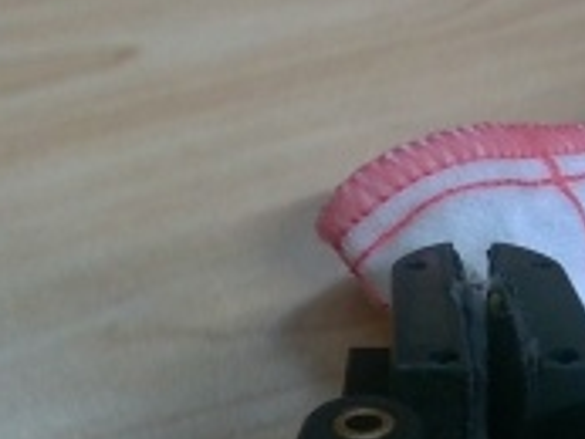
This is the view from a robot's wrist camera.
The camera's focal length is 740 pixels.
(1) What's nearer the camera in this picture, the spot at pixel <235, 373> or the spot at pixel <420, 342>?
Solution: the spot at pixel <420, 342>
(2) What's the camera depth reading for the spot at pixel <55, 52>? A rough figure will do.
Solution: approx. 15 centimeters
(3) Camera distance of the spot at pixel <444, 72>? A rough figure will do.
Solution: approx. 17 centimeters
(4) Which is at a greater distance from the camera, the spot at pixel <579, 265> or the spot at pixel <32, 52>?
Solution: the spot at pixel <32, 52>
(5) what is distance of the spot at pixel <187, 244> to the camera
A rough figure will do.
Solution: approx. 13 centimeters
